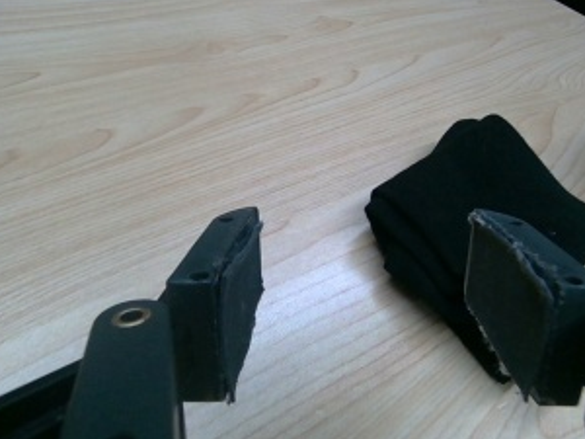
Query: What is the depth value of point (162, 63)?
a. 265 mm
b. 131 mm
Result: a
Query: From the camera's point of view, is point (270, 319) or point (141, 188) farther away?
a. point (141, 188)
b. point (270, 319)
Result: a
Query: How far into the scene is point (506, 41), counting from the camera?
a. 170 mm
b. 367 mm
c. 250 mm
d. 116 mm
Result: b
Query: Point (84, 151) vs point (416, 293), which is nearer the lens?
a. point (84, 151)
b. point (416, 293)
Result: b
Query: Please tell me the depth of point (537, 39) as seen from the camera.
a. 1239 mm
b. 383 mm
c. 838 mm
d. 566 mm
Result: b
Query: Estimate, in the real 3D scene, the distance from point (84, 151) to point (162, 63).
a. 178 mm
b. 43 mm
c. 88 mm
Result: c
